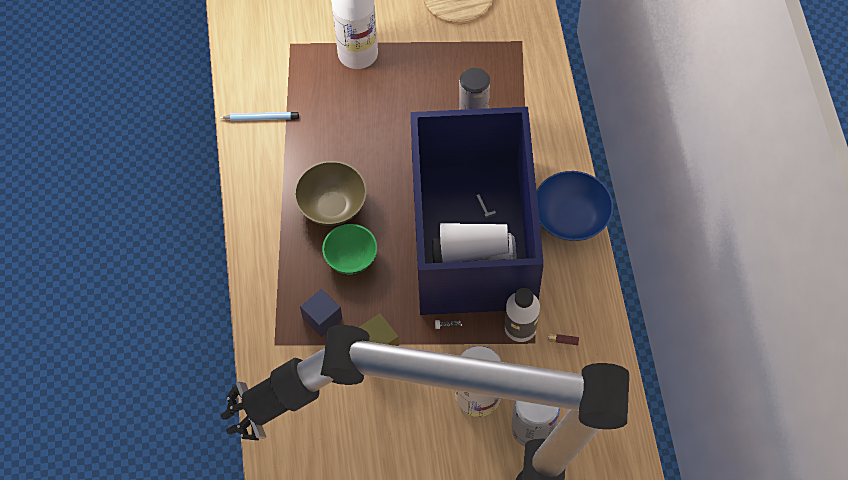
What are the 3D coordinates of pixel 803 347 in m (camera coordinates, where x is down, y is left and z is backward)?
(0.161, -0.570, -2.078)

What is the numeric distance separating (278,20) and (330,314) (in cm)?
65.6

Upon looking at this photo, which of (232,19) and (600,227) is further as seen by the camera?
(232,19)

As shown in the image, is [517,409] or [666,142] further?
[666,142]

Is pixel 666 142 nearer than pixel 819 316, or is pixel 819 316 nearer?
pixel 819 316

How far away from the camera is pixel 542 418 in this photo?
2.143 metres

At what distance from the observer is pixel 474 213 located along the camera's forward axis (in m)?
2.441

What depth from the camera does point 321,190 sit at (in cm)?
246.4

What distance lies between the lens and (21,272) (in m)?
3.297

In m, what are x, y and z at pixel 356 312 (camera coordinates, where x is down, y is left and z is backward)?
(0.123, 0.115, -2.357)

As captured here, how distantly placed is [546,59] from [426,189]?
1.184 feet

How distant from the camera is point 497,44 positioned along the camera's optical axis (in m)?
2.614

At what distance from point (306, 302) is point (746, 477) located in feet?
2.828

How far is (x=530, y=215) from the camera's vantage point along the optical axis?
7.460ft

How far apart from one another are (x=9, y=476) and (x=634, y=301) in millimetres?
1471

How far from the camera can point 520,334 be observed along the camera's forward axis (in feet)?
7.548

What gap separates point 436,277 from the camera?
7.314ft
